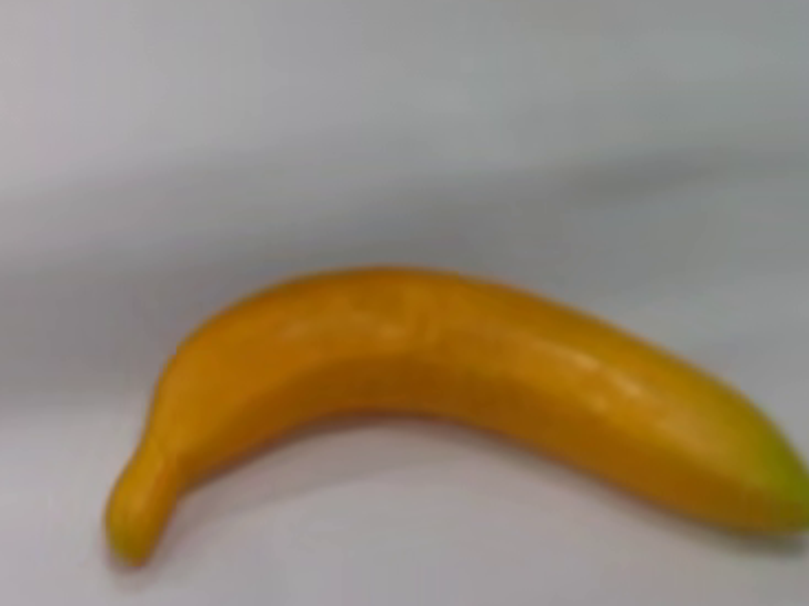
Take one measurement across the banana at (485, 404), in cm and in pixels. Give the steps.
Real size ≈ 16.0 cm
Endpoints: (147, 421), (738, 393)
Size in the image = √((738 - 147)² + (421 - 393)²) = 592 px
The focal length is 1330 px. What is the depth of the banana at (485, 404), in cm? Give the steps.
Depth = focal length · real size / size in the image = 1330 · 16.0 / 592 = 35.9 cm
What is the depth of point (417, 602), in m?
0.345
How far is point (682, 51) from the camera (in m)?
0.547
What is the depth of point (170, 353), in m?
0.393
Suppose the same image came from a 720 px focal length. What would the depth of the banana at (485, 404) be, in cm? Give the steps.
Depth = focal length · real size / size in the image = 720 · 16.0 / 592 = 19.5 cm
